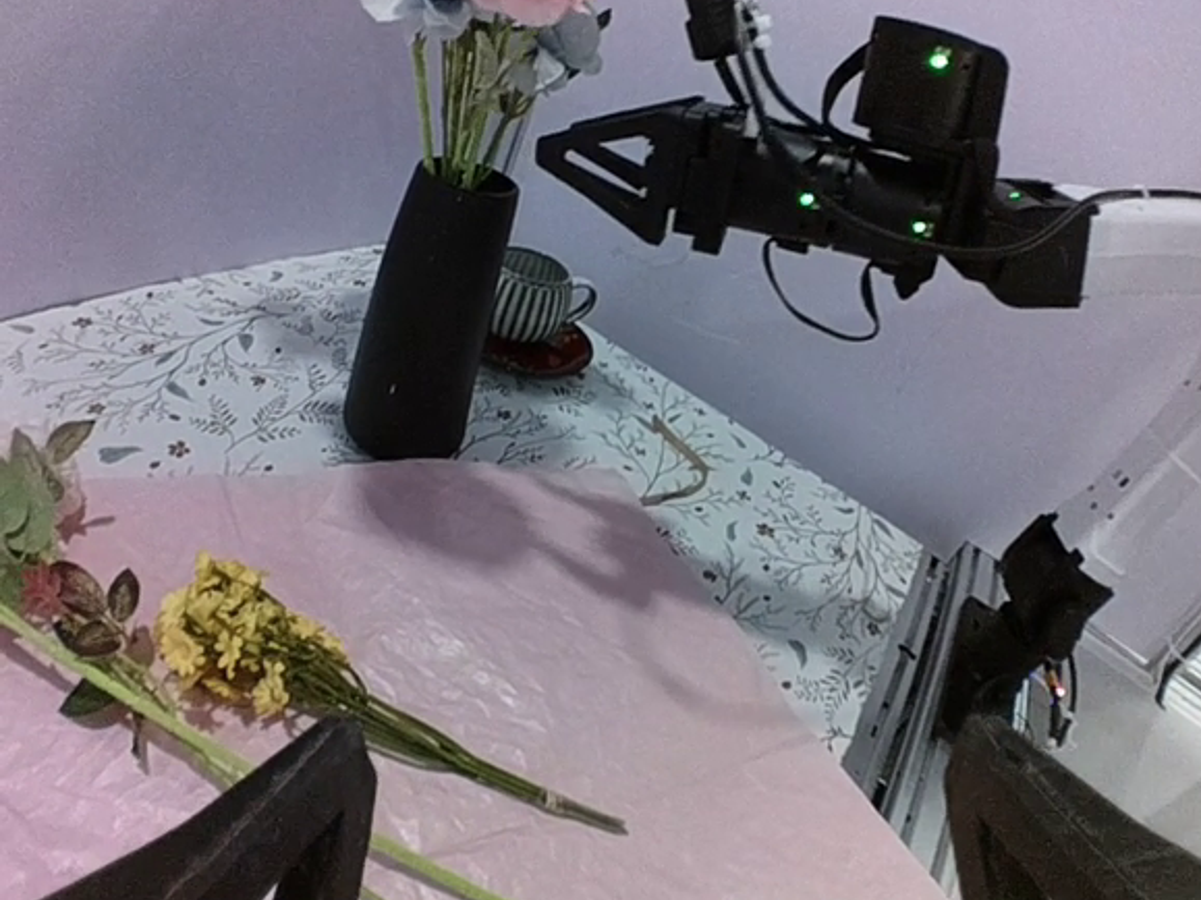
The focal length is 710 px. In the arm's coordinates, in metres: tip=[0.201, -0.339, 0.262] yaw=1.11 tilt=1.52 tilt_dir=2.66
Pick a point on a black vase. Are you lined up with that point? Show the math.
Black vase: pixel (430, 303)
Spot straight below the gripper: below the image
Offset right in the image ≈ -0.113 m
Offset up in the image ≈ 0.359 m
Image right, in the arm's axes = (cos(yaw), sin(yaw)) = (cos(1.11), sin(1.11)) = (0.445, 0.896)
Image up, in the arm's axes = (-sin(yaw), cos(yaw)) = (-0.896, 0.445)
Move = offset right * image right + offset up * image up = -0.113 * (0.445, 0.896) + 0.359 * (-0.896, 0.445) = (-0.372, 0.059) m
New position = tip + move = (0.201, -0.339) + (-0.372, 0.059) = (-0.171, -0.280) m
Distance to move = sqrt((-0.372)^2 + 0.059^2) = 0.377 m
Lined up (within 0.02 m)? 0.377 >= 0.02, so no
